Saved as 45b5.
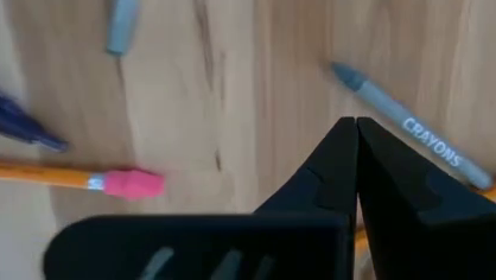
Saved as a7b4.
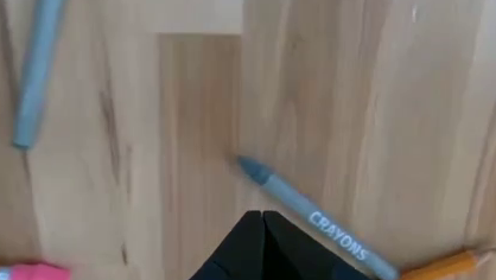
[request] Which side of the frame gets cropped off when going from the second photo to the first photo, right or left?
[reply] right
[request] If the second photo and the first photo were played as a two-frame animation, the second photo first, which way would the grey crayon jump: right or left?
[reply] right
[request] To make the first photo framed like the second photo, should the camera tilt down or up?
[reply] up
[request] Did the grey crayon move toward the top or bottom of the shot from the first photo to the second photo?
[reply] bottom
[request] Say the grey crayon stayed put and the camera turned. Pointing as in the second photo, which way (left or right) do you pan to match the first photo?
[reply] left
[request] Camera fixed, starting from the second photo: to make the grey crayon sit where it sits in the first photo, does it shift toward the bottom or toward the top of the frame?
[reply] toward the top
